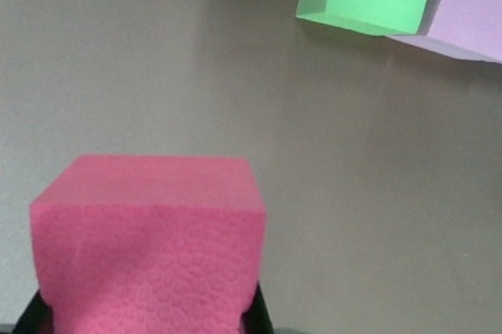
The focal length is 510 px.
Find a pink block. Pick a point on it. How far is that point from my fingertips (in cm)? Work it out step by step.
Where the fingertips would meet: pixel (151, 317), depth ≈ 16.4 cm
Pink block: pixel (148, 240), depth ≈ 12.9 cm
Forward = object depth - fingertip depth = 12.9 - 16.4 = -3.5 cm
Right of the fingertips ≈ 0.2 cm
Down from the fingertips ≈ -3.3 cm
Straight-line distance = √(forward² + right² + down²) = √((-3.5)² + 0.2² + (-3.3)²) = 4.8 cm
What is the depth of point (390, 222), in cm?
39.7
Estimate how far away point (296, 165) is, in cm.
38.4
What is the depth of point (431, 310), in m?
0.41
